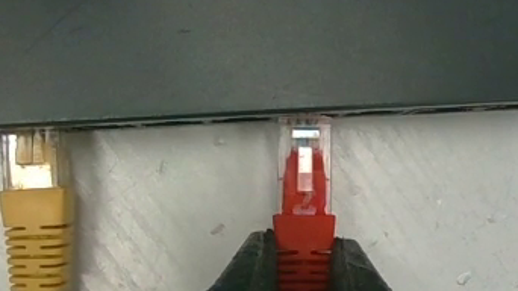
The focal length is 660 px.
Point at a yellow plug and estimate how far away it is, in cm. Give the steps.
Position in the image: (38, 214)
Edges: (6, 244), (70, 244)
Size in pixels = 70 - 6 = 64 px
Physical size ~ 1.3 cm
Distance from the camera = focal length * physical size / size in pixels = 660 * 1.3 / 64 = 13.4 cm
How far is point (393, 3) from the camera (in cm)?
13.5
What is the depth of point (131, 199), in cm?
15.3
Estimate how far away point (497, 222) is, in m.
0.161
